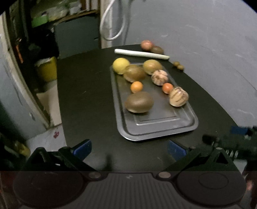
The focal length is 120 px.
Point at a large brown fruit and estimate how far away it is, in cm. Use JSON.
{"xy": [138, 102], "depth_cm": 27.0}
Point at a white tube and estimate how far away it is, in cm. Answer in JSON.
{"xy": [141, 53], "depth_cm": 49.2}
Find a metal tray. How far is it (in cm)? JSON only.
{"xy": [160, 128], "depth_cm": 27.8}
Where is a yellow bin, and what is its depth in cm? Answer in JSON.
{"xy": [47, 69], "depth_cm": 130.4}
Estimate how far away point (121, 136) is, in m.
0.26
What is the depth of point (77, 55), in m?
0.50
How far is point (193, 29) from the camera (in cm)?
32.7
